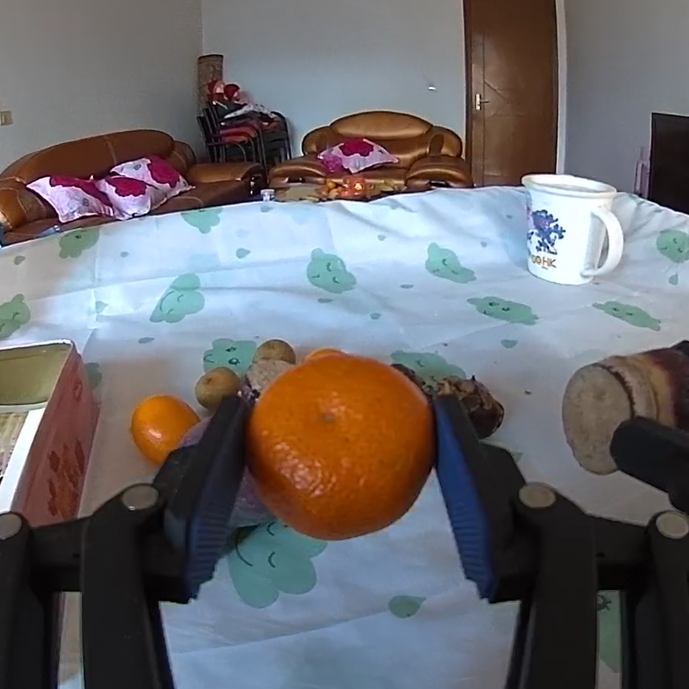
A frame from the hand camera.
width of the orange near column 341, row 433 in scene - 4.3 cm.
